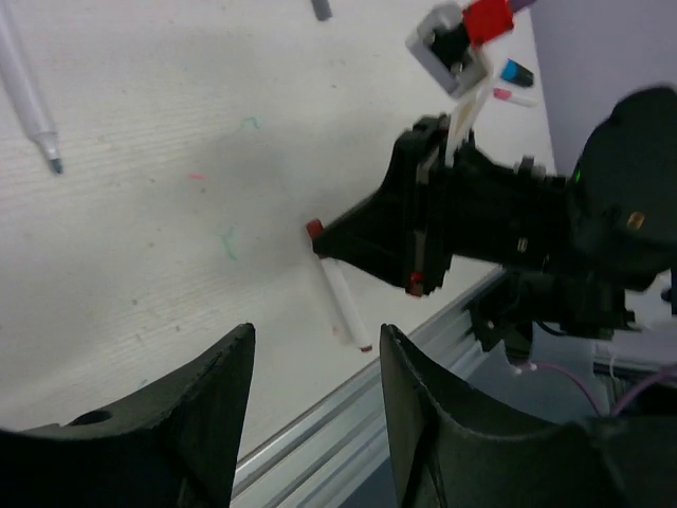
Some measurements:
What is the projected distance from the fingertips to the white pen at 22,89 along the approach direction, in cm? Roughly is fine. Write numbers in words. Thirteen centimetres.
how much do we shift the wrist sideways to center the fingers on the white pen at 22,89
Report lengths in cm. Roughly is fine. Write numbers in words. Left by sixteen centimetres.
